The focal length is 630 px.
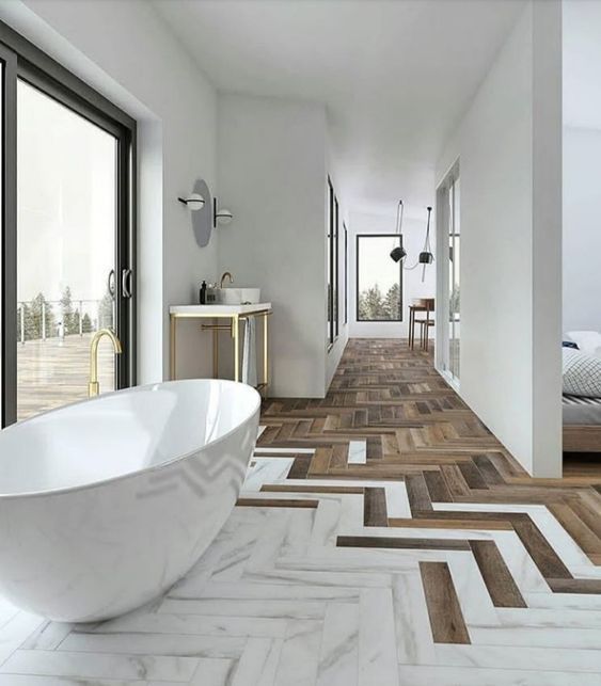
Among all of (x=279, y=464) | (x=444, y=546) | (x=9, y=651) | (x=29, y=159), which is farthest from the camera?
(x=279, y=464)

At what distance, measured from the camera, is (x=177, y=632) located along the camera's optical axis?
5.73ft

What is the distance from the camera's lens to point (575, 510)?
8.99ft

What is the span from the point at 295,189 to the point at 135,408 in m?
3.29

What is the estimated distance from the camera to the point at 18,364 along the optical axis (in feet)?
9.25

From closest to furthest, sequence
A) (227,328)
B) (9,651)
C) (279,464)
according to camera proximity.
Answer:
(9,651)
(279,464)
(227,328)

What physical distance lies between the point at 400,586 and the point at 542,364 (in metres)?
1.62

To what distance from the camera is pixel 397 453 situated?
3762mm

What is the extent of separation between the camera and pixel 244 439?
2.04 metres

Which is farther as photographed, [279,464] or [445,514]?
[279,464]

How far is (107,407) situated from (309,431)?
1.96 meters

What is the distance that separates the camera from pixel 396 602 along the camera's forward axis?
6.31 feet

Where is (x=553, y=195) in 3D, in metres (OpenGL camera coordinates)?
(1.26, 0.73, -3.14)

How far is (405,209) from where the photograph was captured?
11.8 m

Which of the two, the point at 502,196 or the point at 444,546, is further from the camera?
the point at 502,196

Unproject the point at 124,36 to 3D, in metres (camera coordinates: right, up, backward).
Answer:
(-0.95, 1.66, -3.42)

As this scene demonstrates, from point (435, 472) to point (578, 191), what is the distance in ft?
13.4

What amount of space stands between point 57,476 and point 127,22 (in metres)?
2.49

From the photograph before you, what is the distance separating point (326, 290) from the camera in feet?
18.7

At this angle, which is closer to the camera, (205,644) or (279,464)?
(205,644)

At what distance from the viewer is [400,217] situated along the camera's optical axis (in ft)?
41.5

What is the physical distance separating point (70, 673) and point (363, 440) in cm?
276

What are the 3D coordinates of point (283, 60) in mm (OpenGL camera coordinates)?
(-122, 2025, -4523)
